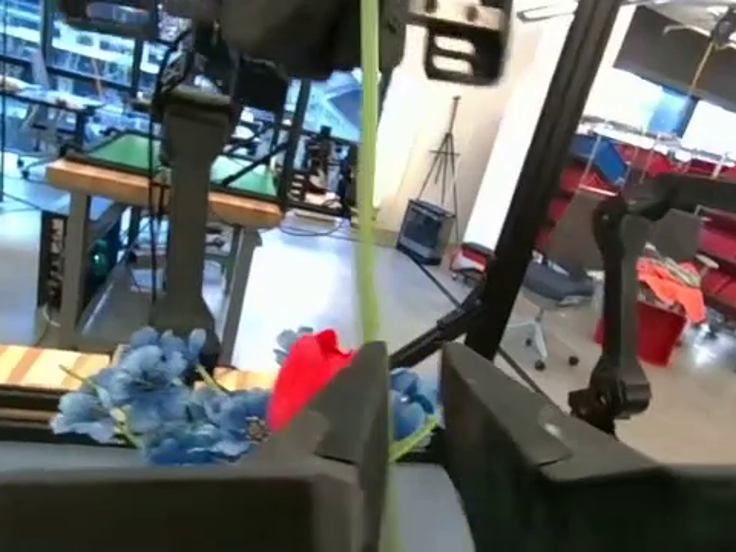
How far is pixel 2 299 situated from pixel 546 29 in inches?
174.88

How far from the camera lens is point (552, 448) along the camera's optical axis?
62 millimetres

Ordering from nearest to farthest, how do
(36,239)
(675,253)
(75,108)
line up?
(36,239) < (75,108) < (675,253)

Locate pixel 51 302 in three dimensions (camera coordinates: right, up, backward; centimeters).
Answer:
(-142.1, -12.1, -221.0)

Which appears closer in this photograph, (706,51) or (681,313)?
(681,313)

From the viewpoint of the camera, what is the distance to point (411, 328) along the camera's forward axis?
3.211 m

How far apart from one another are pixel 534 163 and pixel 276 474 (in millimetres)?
569

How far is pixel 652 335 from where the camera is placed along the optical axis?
3.884m

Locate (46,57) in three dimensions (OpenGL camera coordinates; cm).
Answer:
(-224.4, 152.5, -344.9)

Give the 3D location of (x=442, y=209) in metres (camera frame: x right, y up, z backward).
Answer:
(0.712, 0.637, -4.773)

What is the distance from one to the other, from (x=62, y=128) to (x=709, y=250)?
5.285 metres

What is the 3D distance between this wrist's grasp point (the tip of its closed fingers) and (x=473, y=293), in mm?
511

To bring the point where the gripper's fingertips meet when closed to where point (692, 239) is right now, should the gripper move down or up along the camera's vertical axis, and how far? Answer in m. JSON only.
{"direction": "up", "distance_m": 0.328}

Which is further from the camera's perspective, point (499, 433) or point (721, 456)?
point (721, 456)

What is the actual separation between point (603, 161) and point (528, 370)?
8.137 ft

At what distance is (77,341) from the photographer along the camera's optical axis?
191.2cm

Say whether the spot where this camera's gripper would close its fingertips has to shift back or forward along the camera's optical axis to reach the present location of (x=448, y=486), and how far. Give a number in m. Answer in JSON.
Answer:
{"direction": "forward", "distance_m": 0.525}

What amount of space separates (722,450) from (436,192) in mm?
3018

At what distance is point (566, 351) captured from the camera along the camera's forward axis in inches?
138.80

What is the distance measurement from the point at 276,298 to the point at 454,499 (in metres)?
2.624

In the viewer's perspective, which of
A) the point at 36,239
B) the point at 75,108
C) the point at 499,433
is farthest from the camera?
the point at 75,108

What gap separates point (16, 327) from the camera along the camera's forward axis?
210.3 centimetres

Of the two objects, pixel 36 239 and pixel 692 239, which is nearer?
pixel 36 239

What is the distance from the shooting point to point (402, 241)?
4.798m

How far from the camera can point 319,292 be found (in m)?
3.418

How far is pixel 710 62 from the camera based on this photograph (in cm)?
465.1

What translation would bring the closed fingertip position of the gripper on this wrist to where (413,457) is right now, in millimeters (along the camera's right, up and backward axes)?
(50, -223, -551)
